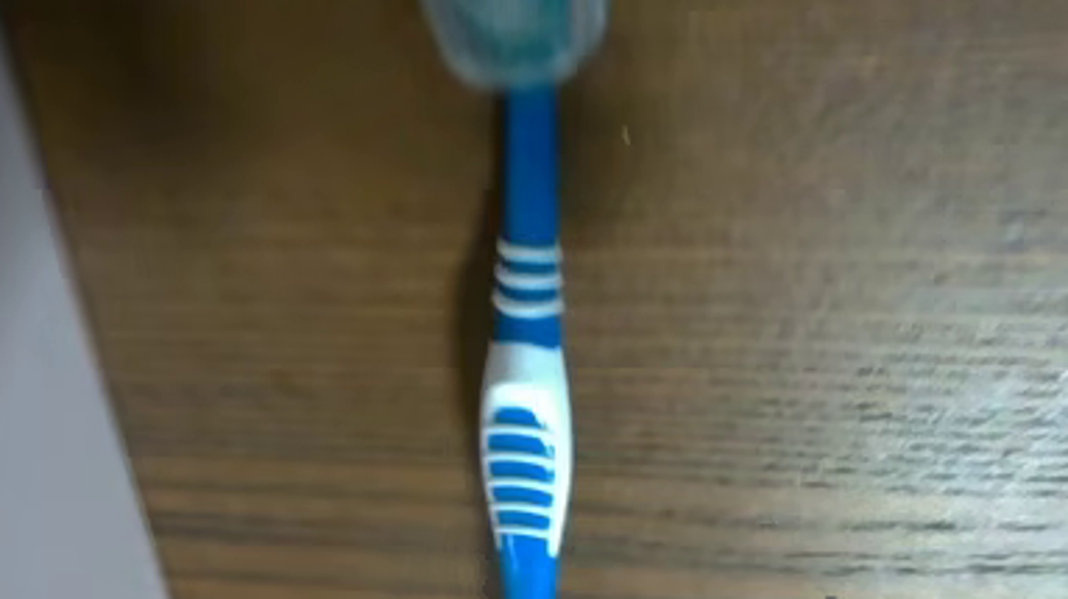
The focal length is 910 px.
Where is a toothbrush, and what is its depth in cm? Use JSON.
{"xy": [525, 402], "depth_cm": 13.3}
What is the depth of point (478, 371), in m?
0.137
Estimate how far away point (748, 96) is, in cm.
11.5
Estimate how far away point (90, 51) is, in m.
0.118
